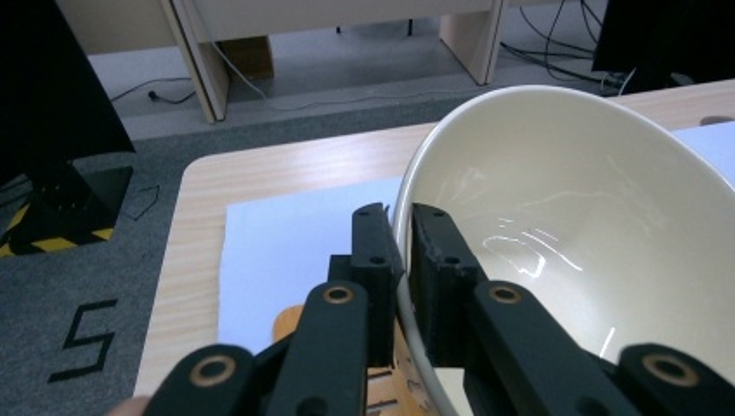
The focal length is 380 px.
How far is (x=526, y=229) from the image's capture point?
145mm

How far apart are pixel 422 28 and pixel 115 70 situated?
1.699 metres

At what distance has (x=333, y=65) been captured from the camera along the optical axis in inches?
75.76

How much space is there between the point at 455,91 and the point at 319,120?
2.073 feet

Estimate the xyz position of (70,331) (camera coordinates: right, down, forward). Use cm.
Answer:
(-75.2, 31.3, 94.6)

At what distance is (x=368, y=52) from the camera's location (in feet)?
6.565

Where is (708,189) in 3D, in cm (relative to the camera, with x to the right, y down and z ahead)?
(9.3, -0.5, 10.2)

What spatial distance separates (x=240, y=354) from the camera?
0.186 ft

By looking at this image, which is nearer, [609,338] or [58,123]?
[609,338]

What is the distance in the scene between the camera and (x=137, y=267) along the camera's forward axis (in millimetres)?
1074

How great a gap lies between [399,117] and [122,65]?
1575 millimetres

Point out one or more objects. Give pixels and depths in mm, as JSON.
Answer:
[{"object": "bowl", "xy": [591, 252], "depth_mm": 137}]

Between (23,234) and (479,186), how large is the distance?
1492 millimetres

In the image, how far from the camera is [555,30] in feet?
6.833

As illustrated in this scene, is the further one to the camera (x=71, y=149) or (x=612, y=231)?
(x=71, y=149)

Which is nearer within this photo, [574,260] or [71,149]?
[574,260]

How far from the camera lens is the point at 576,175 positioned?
13.1 cm

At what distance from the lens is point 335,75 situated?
6.061ft
